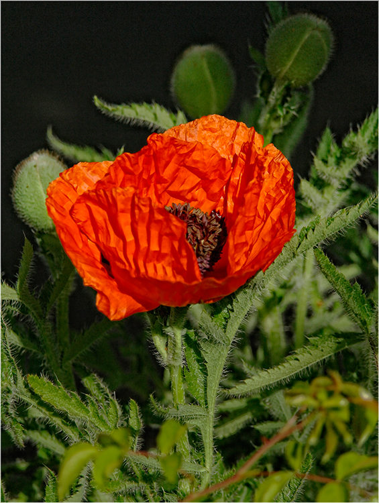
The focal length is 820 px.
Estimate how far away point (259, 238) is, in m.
0.339
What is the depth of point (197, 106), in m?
0.513
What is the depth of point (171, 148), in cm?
35.6
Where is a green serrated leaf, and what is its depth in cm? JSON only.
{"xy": [292, 253], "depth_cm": 35.1}
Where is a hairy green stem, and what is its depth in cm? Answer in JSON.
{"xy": [177, 367], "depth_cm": 35.7}
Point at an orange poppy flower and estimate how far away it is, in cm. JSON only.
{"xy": [175, 216], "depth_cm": 35.3}
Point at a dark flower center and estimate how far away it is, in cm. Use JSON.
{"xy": [202, 233], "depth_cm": 37.8}
